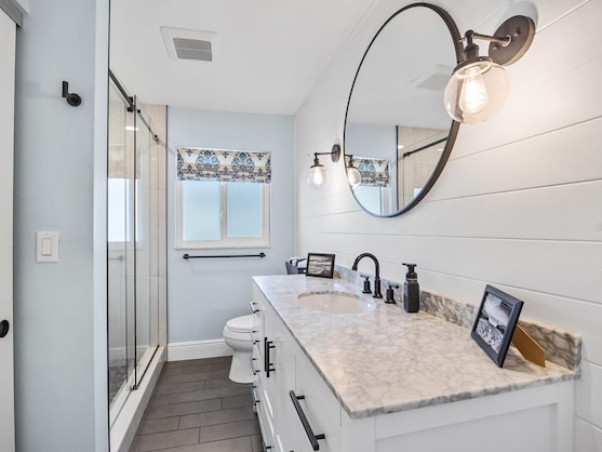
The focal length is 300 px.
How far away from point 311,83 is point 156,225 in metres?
1.76

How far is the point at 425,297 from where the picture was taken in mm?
1175

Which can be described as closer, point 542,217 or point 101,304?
point 542,217

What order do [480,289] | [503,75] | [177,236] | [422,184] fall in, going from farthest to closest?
[177,236]
[422,184]
[480,289]
[503,75]

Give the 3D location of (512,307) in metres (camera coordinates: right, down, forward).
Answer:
(0.50, 0.19, 0.72)

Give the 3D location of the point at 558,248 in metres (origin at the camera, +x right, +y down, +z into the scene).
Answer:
(0.63, 0.05, 0.76)

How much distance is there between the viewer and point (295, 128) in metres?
2.95

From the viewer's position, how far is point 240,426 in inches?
69.1

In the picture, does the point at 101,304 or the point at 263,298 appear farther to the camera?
the point at 263,298

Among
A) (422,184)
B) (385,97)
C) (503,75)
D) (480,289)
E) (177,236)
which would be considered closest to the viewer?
(503,75)

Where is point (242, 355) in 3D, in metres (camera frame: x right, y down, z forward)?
(-0.46, 1.01, 2.33)

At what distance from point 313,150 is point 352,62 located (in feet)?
2.54

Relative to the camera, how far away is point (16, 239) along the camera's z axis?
1.00m

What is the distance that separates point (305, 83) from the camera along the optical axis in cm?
236

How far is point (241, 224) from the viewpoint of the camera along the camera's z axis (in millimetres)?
2920

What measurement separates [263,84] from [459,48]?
64.6 inches

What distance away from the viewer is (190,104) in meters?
2.65

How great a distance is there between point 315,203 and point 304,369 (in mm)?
1720

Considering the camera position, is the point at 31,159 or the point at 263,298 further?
the point at 263,298

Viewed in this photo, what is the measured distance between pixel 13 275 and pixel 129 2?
4.63ft

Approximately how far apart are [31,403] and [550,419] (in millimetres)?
1566

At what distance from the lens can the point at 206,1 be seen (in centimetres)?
150

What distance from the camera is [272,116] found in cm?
294
